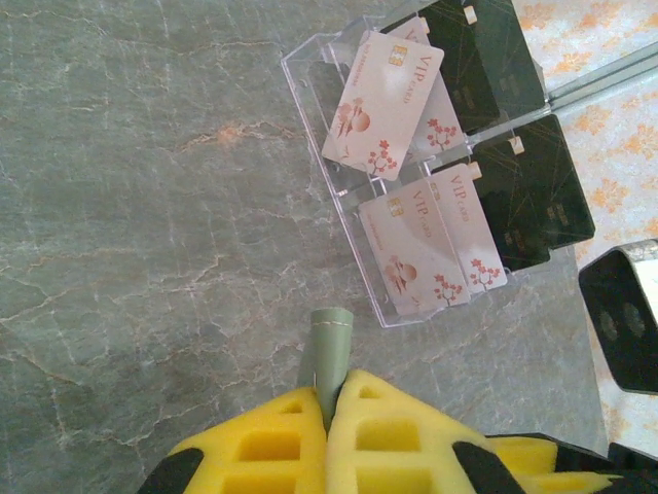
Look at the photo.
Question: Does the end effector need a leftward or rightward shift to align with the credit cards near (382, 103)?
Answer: Right.

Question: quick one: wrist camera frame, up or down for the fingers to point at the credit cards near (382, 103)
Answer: Up.

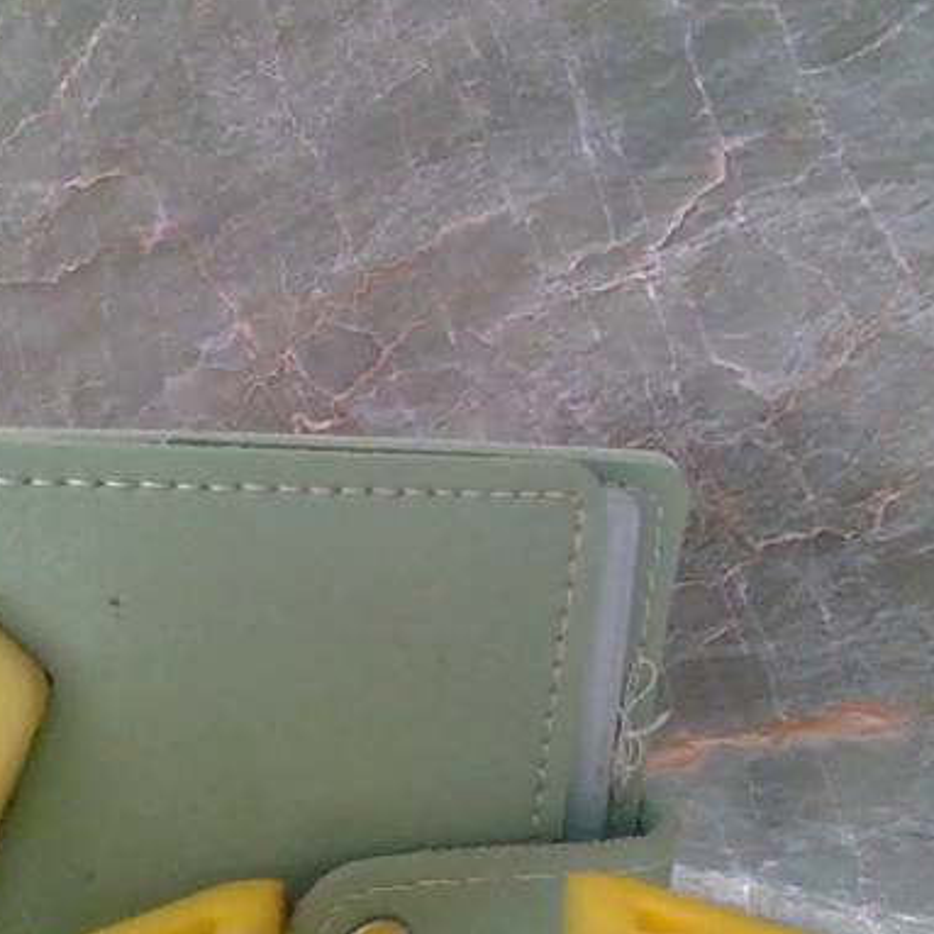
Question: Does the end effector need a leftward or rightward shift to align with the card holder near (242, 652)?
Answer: Left.

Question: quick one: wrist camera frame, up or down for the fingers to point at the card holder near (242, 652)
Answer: Up.

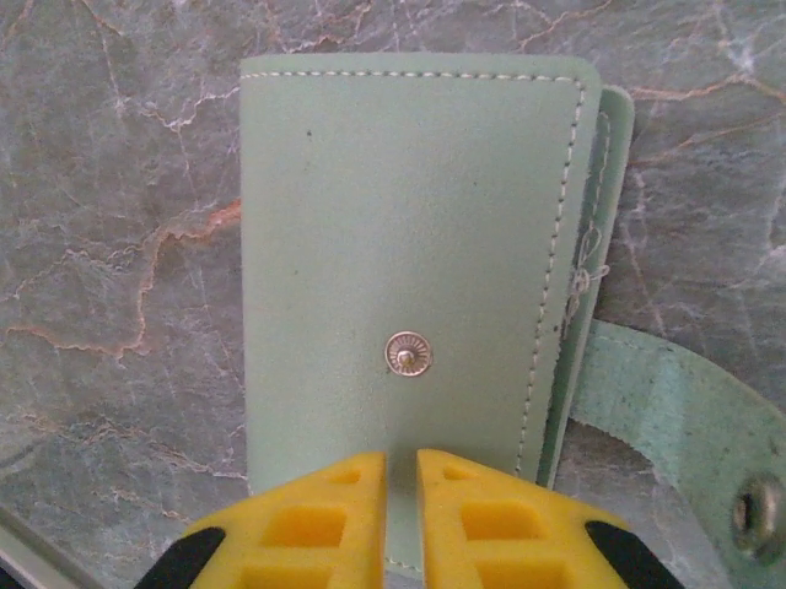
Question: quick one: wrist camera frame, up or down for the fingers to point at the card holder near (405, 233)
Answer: Up.

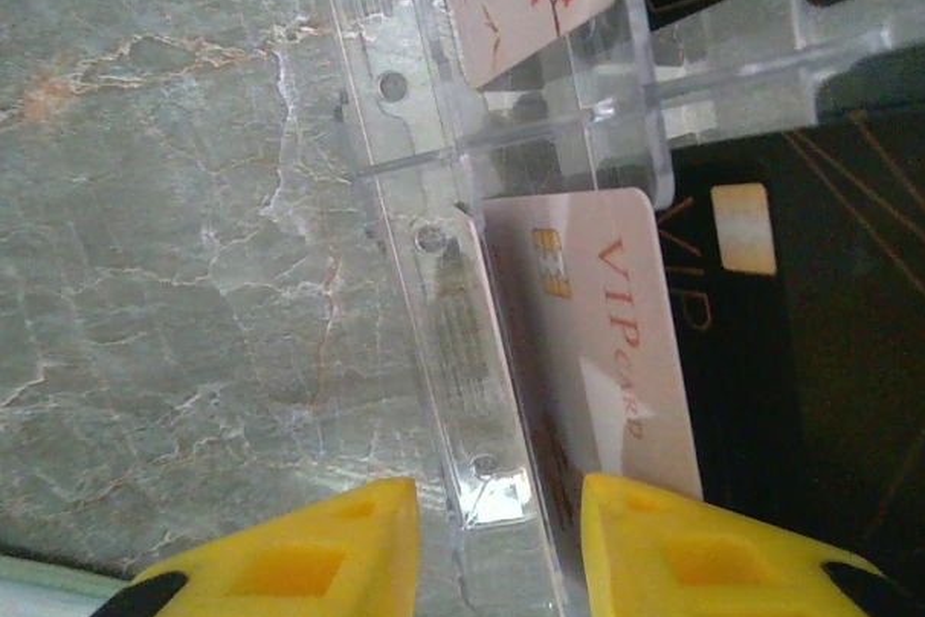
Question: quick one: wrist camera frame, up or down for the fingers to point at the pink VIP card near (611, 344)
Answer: Up.

